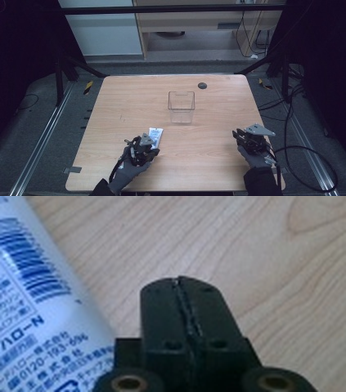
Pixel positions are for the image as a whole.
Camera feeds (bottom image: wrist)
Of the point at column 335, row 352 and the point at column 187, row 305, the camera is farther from the point at column 335, row 352.
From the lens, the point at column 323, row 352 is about 148 mm away.
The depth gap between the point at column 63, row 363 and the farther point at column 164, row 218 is 49 mm.
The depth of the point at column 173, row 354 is 78 mm.
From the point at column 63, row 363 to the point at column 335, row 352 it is 90 mm.
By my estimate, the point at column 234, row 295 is 150 mm from the camera.
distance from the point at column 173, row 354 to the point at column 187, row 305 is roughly 20 mm
